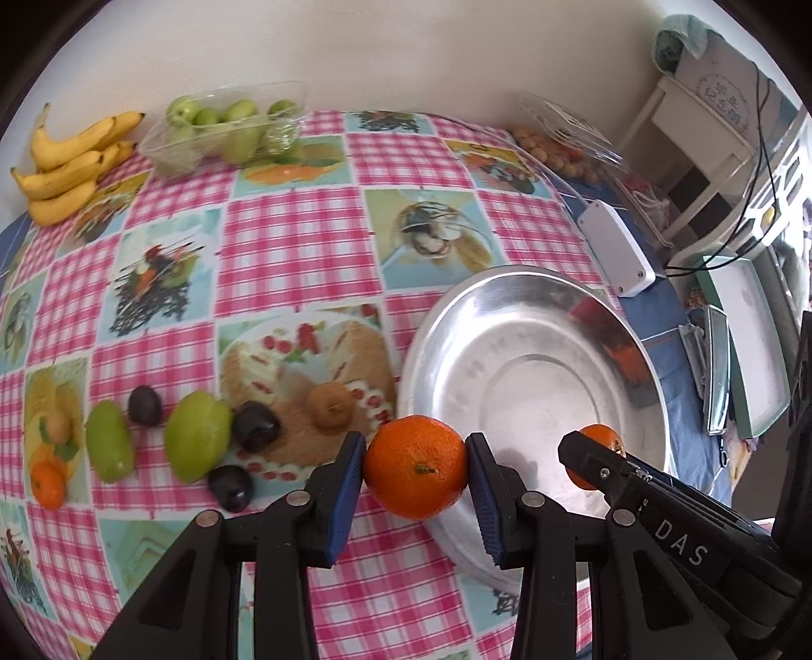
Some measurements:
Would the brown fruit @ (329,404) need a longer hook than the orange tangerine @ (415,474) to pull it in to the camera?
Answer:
yes
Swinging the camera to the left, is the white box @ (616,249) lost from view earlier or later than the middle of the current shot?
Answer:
earlier
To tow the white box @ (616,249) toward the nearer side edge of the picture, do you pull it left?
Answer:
no
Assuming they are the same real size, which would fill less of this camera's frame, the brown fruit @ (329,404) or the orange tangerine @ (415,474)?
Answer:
the brown fruit
